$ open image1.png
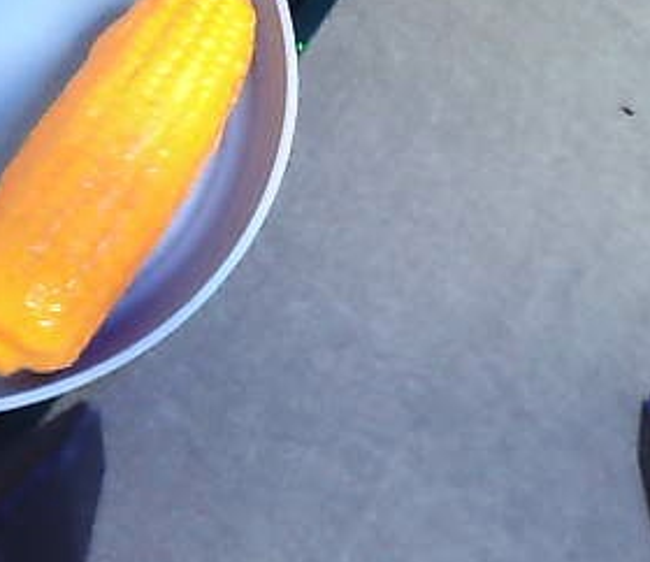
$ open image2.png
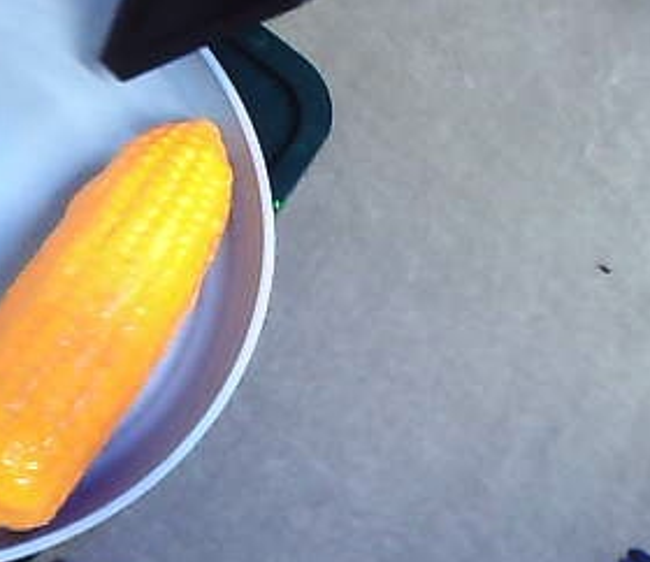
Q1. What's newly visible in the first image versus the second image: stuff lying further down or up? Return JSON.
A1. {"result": "down"}

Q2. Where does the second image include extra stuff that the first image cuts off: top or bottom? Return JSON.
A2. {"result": "top"}

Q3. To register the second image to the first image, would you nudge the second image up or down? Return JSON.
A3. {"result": "up"}

